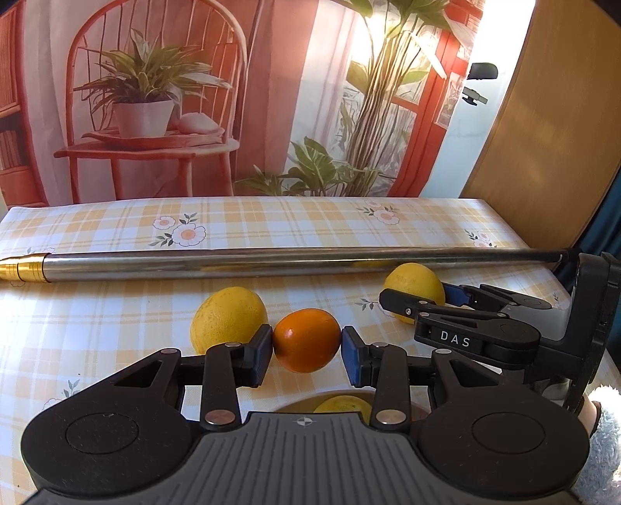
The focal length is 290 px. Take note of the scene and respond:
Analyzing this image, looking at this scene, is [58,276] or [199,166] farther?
[199,166]

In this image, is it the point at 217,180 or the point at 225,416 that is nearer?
the point at 225,416

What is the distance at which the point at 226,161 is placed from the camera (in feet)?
2.020

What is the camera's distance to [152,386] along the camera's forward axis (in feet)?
0.224

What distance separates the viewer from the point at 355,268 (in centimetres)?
28.9

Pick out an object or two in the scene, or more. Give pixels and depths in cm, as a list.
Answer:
- shallow dish (295, 406): 16.8 cm

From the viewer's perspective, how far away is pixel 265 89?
0.515 meters

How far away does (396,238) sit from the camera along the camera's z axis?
0.372m

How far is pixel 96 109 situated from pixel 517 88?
88.4 centimetres

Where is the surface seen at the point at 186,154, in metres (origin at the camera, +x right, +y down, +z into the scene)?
(-0.263, -0.241, 0.574)

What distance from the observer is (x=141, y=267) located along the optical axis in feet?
0.755

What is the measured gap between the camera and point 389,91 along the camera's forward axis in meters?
0.541

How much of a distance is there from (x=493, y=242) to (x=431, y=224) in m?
0.126

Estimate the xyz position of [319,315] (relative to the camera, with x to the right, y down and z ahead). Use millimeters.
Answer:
(7, 26, 142)

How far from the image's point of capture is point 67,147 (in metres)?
0.467

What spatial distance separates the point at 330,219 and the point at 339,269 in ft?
0.352

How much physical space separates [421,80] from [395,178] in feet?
0.872

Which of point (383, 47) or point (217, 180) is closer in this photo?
point (383, 47)
